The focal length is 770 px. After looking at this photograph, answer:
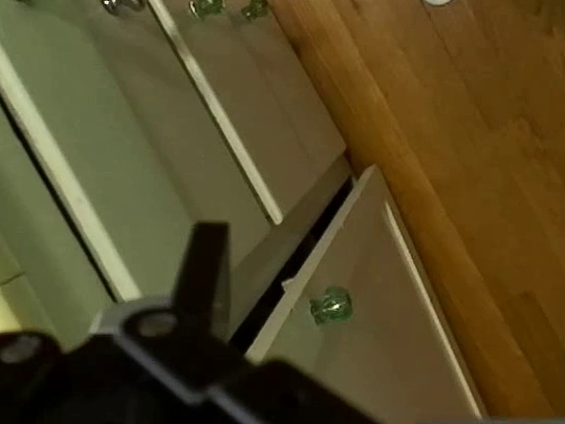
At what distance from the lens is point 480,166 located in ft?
3.804

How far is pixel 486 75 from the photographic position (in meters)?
1.125

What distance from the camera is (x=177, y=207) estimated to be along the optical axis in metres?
0.527

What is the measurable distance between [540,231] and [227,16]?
23.09 inches

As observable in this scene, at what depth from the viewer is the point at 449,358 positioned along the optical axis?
1110 mm

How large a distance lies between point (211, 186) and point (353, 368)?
0.631 ft

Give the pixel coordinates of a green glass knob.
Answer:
[330, 303]

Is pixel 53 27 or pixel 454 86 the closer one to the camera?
pixel 53 27

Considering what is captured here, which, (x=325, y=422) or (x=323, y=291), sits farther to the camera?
(x=323, y=291)

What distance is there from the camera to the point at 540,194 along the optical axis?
114.8 centimetres

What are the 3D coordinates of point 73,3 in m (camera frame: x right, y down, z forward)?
(-0.144, -0.144, 0.525)

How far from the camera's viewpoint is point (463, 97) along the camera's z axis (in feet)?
3.743

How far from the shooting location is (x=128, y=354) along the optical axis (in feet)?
0.369

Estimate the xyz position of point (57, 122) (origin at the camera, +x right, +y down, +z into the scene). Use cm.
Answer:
(-12.7, -5.1, 43.1)

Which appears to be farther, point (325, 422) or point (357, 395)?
point (357, 395)

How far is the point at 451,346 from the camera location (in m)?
1.156

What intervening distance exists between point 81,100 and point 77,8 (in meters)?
0.096

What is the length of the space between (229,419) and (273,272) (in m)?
0.589
